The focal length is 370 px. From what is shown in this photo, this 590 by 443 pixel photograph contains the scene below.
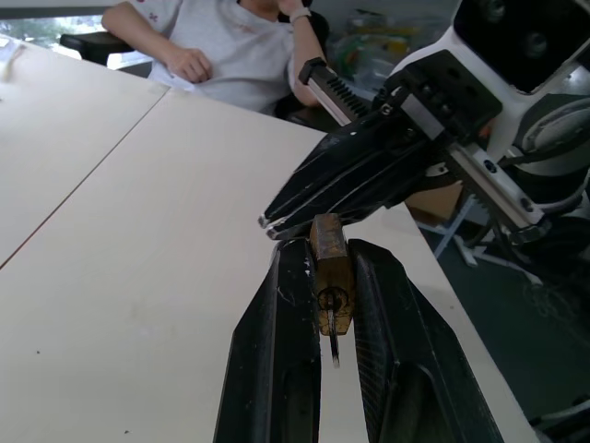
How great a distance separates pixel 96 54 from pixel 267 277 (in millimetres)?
977

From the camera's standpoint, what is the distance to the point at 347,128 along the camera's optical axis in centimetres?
12.8

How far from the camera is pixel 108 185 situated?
345 mm

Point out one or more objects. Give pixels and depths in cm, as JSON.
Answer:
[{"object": "brass padlock", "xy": [330, 267], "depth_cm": 8.9}]

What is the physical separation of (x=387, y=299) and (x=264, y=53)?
97.6cm

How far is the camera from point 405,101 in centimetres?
13.1

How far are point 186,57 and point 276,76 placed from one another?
8.83 inches

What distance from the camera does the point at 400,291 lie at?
0.072m

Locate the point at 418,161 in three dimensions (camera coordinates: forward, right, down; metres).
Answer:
(0.134, 0.045, -0.023)

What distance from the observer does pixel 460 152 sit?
129 millimetres

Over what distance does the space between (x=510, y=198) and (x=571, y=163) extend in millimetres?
144

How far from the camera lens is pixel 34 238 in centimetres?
26.8

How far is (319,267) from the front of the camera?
0.290ft

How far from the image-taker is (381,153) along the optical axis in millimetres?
125

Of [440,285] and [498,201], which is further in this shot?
[440,285]

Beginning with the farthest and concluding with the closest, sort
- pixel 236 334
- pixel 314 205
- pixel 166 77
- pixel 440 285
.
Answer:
pixel 166 77
pixel 440 285
pixel 314 205
pixel 236 334

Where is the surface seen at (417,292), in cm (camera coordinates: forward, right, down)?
(7.3, 2.5, 1.4)
